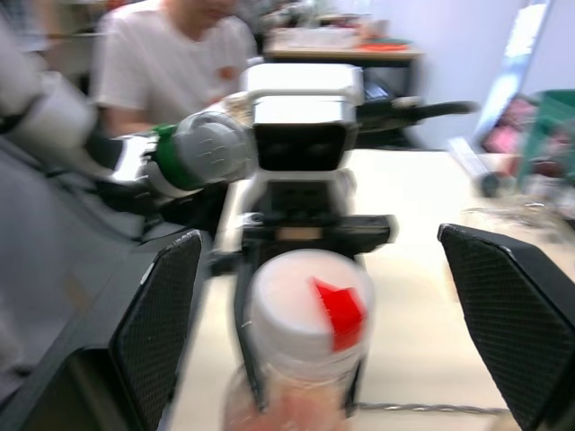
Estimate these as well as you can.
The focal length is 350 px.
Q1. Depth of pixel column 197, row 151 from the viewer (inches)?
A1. 11.1 in

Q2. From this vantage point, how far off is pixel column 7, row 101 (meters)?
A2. 0.231 m

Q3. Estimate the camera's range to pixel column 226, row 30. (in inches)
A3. 35.9 in

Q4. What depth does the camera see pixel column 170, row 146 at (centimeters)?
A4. 29.5 cm

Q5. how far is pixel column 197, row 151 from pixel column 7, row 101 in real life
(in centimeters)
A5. 12.8 cm

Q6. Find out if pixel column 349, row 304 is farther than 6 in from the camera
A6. no

